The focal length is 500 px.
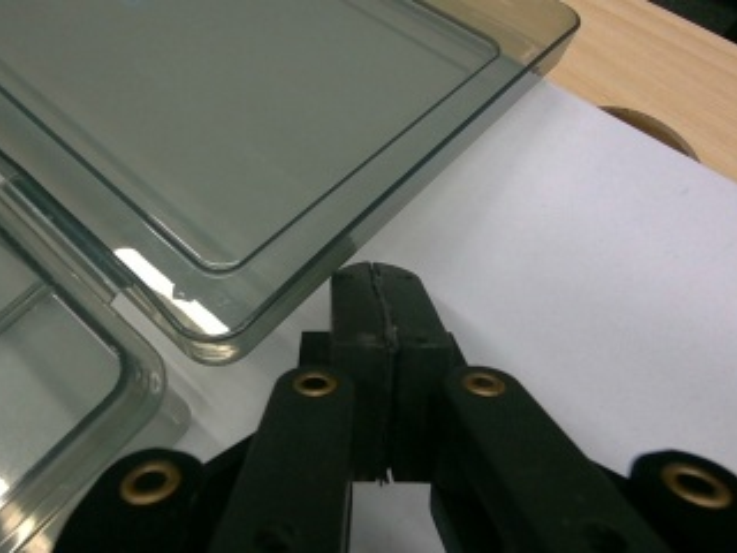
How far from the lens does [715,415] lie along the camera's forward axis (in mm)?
115

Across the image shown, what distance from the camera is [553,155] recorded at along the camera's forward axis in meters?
0.142

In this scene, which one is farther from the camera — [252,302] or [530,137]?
[530,137]

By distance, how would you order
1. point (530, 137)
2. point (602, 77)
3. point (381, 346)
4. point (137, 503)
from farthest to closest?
point (602, 77)
point (530, 137)
point (381, 346)
point (137, 503)

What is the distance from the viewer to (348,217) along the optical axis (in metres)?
0.103

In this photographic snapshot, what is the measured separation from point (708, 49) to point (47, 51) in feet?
0.775

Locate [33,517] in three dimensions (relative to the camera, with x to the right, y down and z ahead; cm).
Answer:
(-6.4, 4.6, 9.0)

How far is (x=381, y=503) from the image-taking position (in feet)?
0.270

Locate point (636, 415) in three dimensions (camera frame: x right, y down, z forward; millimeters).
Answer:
(58, 30, 113)

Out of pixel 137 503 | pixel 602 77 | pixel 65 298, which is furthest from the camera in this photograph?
pixel 602 77

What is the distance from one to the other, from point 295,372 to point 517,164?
9.5 centimetres

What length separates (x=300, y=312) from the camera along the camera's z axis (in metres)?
0.095

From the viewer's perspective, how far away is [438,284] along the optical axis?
12.2cm

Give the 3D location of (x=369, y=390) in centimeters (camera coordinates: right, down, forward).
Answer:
(0.0, 1.8, 7.8)

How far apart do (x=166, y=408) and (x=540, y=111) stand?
127 millimetres

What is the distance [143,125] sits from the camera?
0.130 meters

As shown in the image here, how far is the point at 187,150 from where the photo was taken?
12.6cm

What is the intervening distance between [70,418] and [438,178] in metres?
0.104

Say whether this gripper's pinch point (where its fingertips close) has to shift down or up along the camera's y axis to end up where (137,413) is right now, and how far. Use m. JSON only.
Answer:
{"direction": "down", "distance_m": 0.019}

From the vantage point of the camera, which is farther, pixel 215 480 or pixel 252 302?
pixel 252 302

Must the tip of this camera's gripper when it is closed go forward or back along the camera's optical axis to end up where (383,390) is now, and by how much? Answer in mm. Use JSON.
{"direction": "back", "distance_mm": 34}

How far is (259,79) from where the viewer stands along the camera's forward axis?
0.465ft

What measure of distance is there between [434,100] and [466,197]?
32mm

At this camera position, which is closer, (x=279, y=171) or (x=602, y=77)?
(x=279, y=171)

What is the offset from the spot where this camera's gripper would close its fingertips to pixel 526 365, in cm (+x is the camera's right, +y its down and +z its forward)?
(3.6, 1.4, 0.3)

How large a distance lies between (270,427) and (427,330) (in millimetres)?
31

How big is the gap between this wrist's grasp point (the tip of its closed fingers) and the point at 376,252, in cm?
1.2
